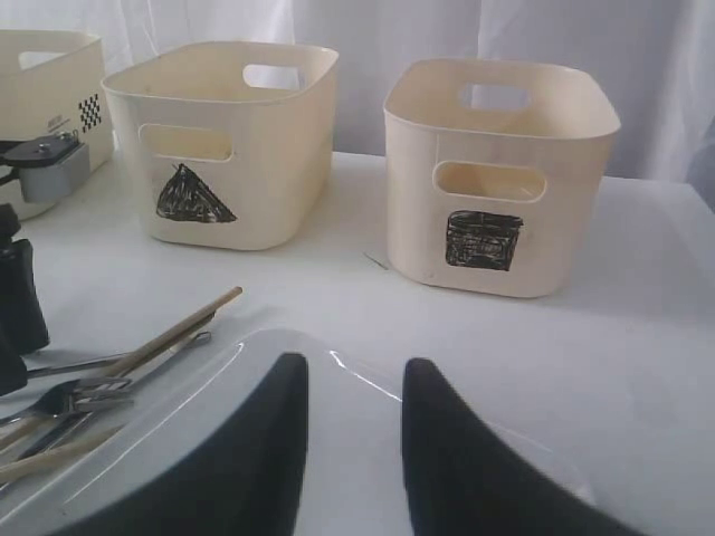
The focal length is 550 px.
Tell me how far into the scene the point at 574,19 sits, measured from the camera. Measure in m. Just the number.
0.587
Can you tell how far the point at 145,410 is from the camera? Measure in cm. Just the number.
32.0
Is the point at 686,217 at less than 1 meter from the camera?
Yes
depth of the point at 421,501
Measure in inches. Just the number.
3.7
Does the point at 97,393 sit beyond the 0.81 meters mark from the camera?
No
